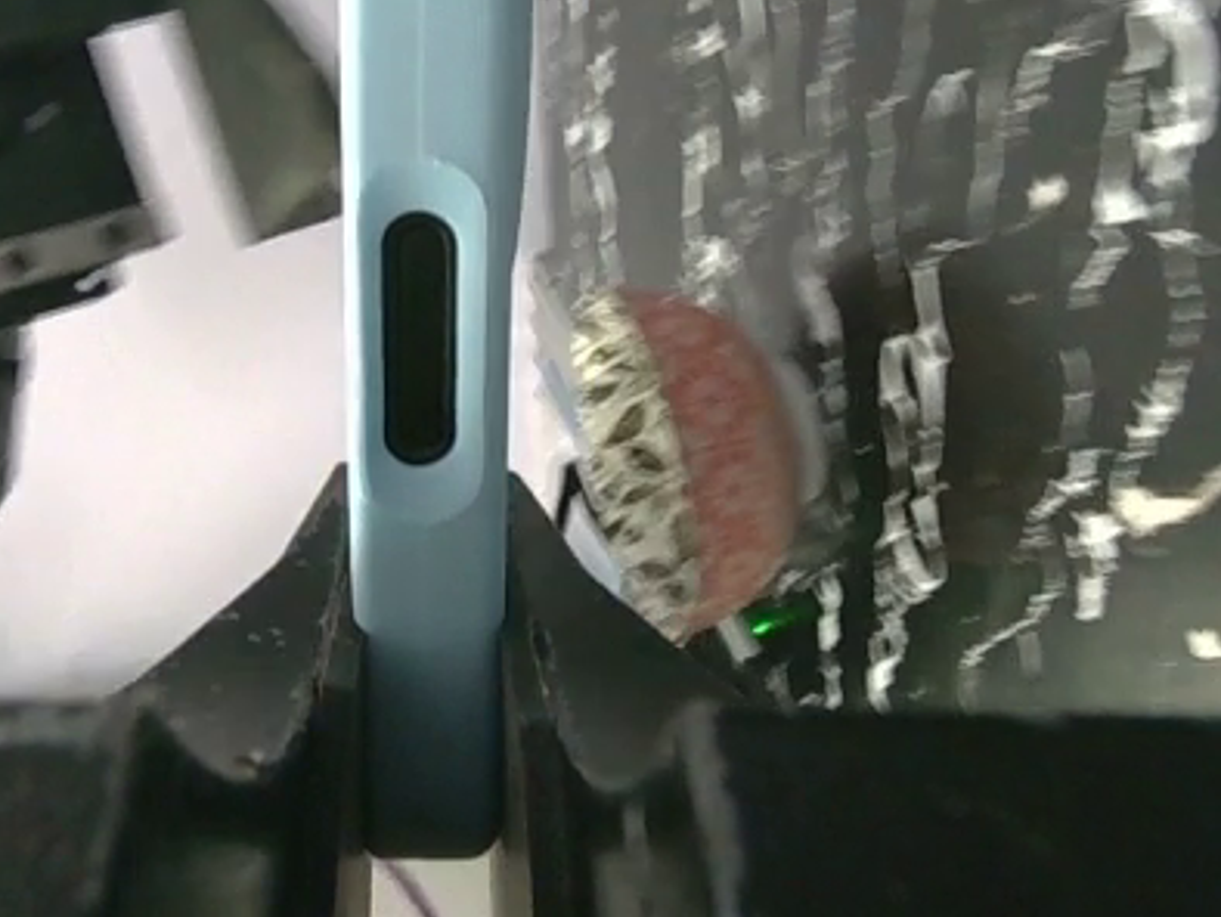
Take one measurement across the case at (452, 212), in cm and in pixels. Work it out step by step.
True size ≈ 1.2 cm
Opposite edges: (345, 212), (519, 212)
Size in the image = 519 - 345 = 174 px
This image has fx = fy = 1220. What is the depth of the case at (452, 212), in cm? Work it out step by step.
Distance = focal length * true size / size in the image = 1220 * 1.2 / 174 = 8.4 cm
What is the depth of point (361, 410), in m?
0.09
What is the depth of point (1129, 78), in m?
0.21
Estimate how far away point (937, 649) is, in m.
0.33
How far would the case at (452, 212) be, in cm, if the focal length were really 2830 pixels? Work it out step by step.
Distance = focal length * true size / size in the image = 2830 * 1.2 / 174 = 19.5 cm
